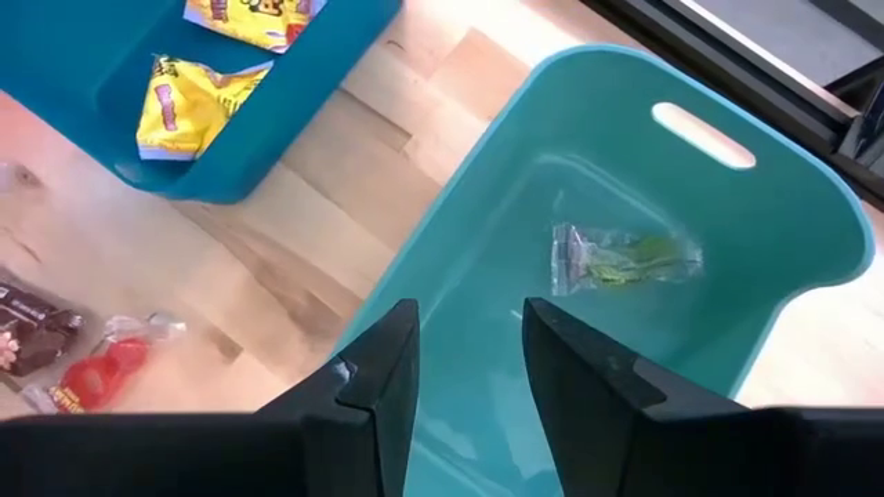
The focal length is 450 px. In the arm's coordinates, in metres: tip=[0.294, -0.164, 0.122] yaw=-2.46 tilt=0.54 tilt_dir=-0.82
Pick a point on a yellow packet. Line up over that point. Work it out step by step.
Yellow packet: pixel (195, 97)
Spot straight below the gripper: (470, 325)
Error right in the picture ≈ -0.141 m
Error up in the picture ≈ 0.115 m
Picture right, in the arm's axes = (cos(yaw), sin(yaw)) = (cos(-2.46), sin(-2.46)) = (-0.777, -0.630)
Picture up, in the arm's axes = (-sin(yaw), cos(yaw)) = (0.630, -0.777)
Move = error right × picture right + error up × picture up = -0.141 × (-0.777, -0.630) + 0.115 × (0.630, -0.777) = (0.182, -0.001) m
New position = tip + move = (0.294, -0.164) + (0.182, -0.001) = (0.476, -0.165) m
Length of the move = √(0.182² + (-0.001)²) = 0.182 m
Lined up before the move (within 0.02 m)? 0.182 ≥ 0.02, so no
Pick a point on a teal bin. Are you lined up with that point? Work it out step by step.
Teal bin: pixel (575, 160)
Spot straight below the gripper: (470, 325)
Error right in the picture ≈ 0.056 m
Error up in the picture ≈ 0.087 m
Picture right, in the arm's axes = (cos(yaw), sin(yaw)) = (cos(-2.46), sin(-2.46)) = (-0.777, -0.630)
Picture up, in the arm's axes = (-sin(yaw), cos(yaw)) = (0.630, -0.777)
Move = error right × picture right + error up × picture up = 0.056 × (-0.777, -0.630) + 0.087 × (0.630, -0.777) = (0.011, -0.103) m
New position = tip + move = (0.294, -0.164) + (0.011, -0.103) = (0.305, -0.267) m
Length of the move = √(0.011² + (-0.103)²) = 0.104 m
Lined up (within 0.02 m)? 0.104 ≥ 0.02, so no
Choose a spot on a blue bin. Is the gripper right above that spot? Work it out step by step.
Blue bin: pixel (80, 46)
Spot straight below the gripper: (470, 325)
Error right in the picture ≈ -0.202 m
Error up in the picture ≈ 0.142 m
Picture right, in the arm's axes = (cos(yaw), sin(yaw)) = (cos(-2.46), sin(-2.46)) = (-0.777, -0.630)
Picture up, in the arm's axes = (-sin(yaw), cos(yaw)) = (0.630, -0.777)
Move = error right × picture right + error up × picture up = -0.202 × (-0.777, -0.630) + 0.142 × (0.630, -0.777) = (0.246, 0.017) m
New position = tip + move = (0.294, -0.164) + (0.246, 0.017) = (0.540, -0.147) m
Length of the move = √(0.246² + 0.017²) = 0.247 m
Lined up (within 0.02 m)? 0.247 ≥ 0.02, so no
